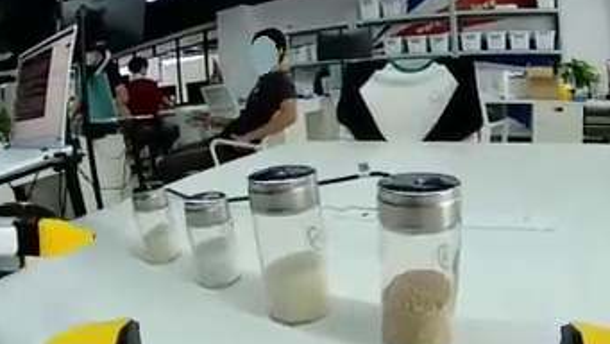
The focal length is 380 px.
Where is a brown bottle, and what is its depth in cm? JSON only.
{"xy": [417, 264], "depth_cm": 22.5}
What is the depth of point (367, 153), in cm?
100.8
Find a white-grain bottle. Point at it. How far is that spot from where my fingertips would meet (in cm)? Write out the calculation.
Where the fingertips would meet: at (379, 312), depth ~ 12.8 cm
White-grain bottle: at (292, 244), depth ~ 27.6 cm
Forward = object depth - fingertip depth = 27.6 - 12.8 = 14.8 cm
Right of the fingertips ~ -5.3 cm
Down from the fingertips ~ 0.9 cm
Distance = sqrt(forward**2 + right**2 + down**2) = sqrt(14.8**2 + (-5.3)**2 + 0.9**2) = 15.7 cm
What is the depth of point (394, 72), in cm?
125.0
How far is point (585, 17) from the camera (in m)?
3.987
